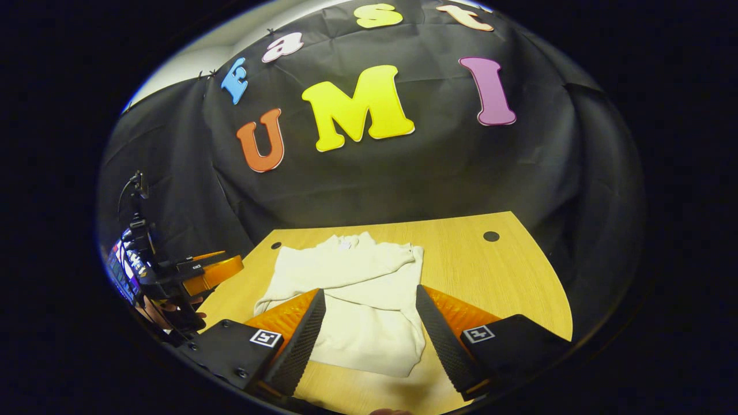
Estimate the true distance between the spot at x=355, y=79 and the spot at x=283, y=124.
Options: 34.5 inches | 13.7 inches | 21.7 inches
13.7 inches
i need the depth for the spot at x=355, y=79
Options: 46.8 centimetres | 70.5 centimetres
46.8 centimetres
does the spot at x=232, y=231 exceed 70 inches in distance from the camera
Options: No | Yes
No
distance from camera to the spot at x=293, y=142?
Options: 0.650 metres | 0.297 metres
0.650 metres
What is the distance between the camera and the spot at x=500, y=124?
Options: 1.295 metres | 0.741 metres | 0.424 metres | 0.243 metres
0.424 metres
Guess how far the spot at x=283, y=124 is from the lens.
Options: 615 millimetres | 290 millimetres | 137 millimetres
615 millimetres
